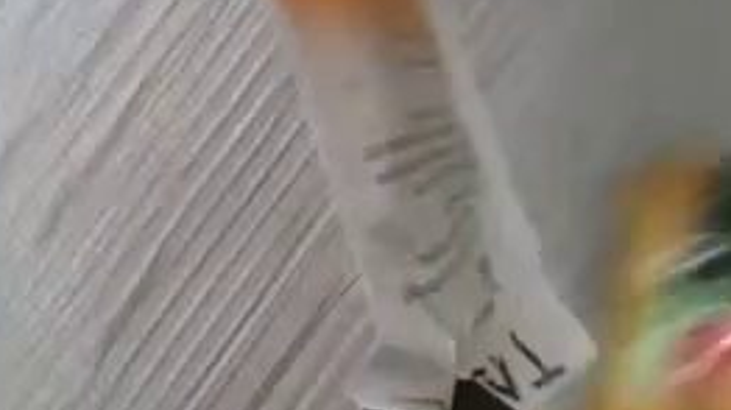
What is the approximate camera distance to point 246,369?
0.160 meters

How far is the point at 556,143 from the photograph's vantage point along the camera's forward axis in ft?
0.562

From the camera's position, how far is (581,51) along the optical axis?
175 millimetres

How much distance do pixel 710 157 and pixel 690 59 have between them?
0.064 ft

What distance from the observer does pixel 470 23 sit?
0.173m

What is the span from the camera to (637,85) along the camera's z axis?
0.175 meters

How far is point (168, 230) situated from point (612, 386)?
3.38 inches

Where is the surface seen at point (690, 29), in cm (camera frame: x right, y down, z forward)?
(6.3, -3.4, 17.7)

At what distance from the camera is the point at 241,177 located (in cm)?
16.5

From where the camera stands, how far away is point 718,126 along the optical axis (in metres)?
0.175

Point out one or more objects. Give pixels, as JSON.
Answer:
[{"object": "orange-and-white sachet", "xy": [392, 154]}]

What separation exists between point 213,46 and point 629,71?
0.258 ft

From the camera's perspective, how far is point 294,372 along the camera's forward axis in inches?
6.33

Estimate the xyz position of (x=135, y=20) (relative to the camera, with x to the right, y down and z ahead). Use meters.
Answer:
(-0.042, -0.033, 0.167)

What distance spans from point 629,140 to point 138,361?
100 millimetres
